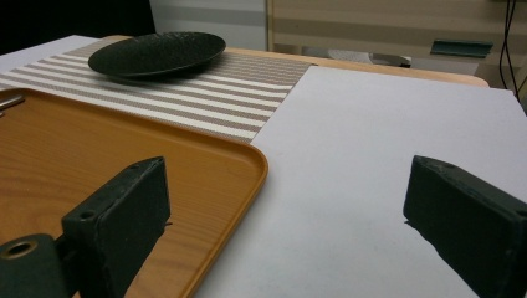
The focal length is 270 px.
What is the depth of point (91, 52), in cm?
50.1
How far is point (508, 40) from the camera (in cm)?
107.6
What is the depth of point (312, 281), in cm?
15.1
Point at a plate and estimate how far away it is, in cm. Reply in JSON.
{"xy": [152, 54], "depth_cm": 45.1}
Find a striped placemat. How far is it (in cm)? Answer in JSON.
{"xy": [221, 99], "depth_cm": 32.9}
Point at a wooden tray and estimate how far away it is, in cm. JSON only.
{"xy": [72, 140], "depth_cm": 26.4}
